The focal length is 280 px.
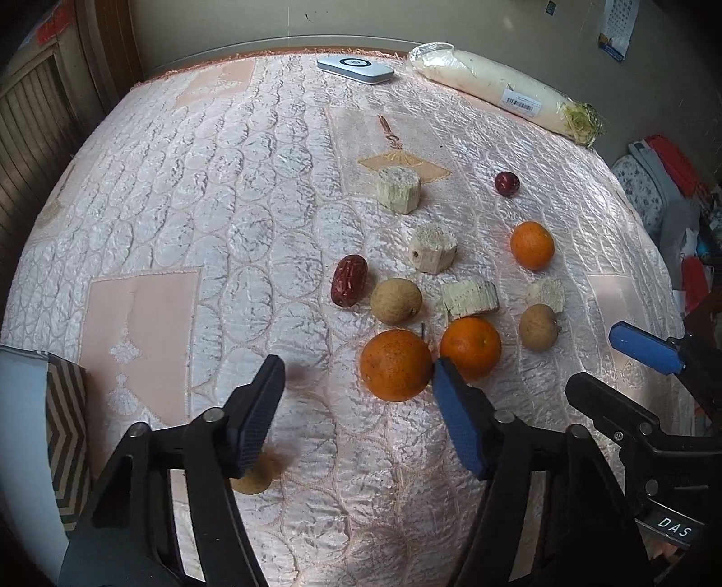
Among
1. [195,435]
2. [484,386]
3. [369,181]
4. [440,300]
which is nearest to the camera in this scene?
[195,435]

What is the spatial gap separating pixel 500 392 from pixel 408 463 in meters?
0.07

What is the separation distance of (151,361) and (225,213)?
105 mm

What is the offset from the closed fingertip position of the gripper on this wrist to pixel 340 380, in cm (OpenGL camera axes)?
(-0.8, -0.7, -0.1)

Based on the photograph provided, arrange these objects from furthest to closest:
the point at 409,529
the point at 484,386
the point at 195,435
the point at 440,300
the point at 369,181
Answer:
the point at 369,181, the point at 440,300, the point at 484,386, the point at 409,529, the point at 195,435

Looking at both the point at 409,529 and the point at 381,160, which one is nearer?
the point at 409,529

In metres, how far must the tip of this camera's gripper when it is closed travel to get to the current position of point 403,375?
0.03

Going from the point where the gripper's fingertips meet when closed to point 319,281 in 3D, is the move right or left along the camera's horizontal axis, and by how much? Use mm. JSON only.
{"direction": "left", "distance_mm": 20}

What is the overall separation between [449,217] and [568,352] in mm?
130

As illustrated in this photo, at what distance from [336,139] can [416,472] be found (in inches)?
9.66

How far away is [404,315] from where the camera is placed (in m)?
0.14

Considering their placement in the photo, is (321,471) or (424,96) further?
(424,96)

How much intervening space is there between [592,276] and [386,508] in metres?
0.24

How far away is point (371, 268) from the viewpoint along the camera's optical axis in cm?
15.9

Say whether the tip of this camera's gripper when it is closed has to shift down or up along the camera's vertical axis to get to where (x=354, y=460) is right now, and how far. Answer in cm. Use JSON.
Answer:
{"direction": "down", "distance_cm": 4.3}

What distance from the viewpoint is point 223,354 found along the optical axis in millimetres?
128

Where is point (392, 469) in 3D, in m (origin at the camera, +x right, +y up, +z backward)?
(0.017, -0.084, -0.114)

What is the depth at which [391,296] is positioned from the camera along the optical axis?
13.2 centimetres

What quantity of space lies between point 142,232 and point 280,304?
4.89 inches

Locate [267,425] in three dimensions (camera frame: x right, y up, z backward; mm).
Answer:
(-32, -47, -89)

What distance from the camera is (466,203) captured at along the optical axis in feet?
0.64

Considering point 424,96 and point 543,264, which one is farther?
point 424,96

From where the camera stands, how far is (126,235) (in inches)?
5.92

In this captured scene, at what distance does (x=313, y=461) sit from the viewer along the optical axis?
4.43 inches

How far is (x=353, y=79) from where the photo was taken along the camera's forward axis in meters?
0.27

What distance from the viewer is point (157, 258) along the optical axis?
0.15 metres

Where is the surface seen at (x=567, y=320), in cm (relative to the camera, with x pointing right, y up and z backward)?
(15.4, -1.9, -16.1)
